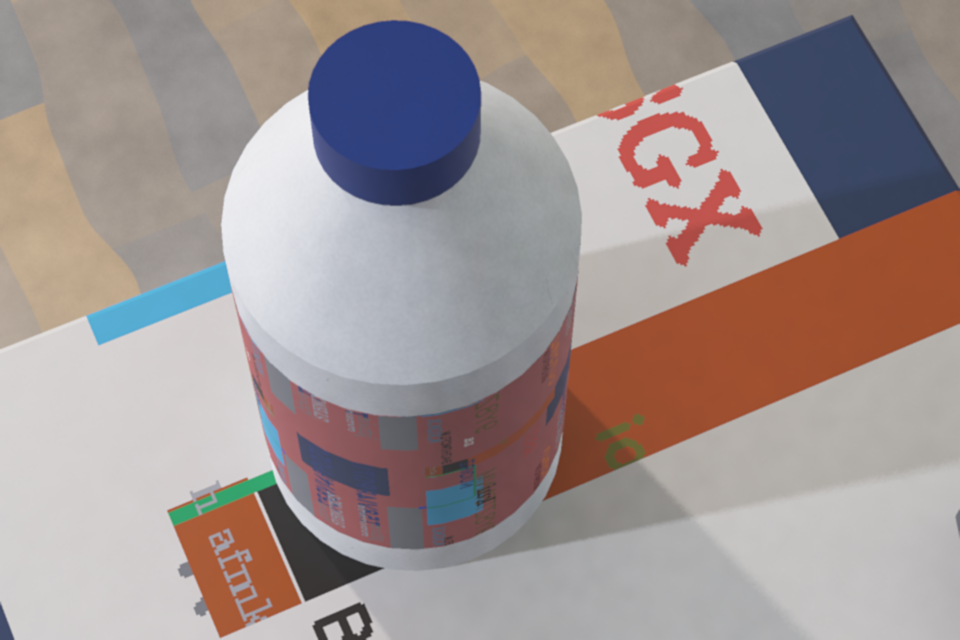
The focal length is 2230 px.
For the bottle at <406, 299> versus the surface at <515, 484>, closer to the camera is the bottle at <406, 299>.
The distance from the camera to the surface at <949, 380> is 529 millimeters.
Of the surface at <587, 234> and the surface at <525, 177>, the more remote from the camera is the surface at <587, 234>.
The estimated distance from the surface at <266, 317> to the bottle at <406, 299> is 29 millimeters.
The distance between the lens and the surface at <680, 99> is 561 millimeters.
